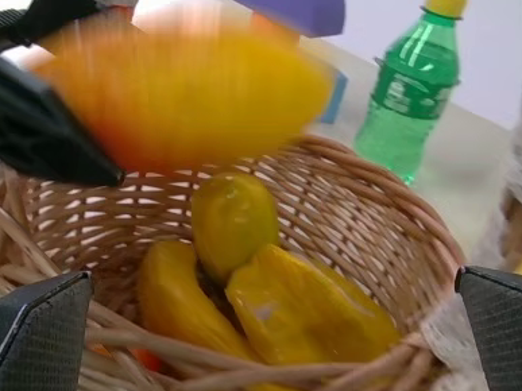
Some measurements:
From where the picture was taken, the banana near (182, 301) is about 9.9 in away.
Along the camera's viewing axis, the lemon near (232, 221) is 10.7 in out.
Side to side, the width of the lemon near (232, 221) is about 1.9 in.
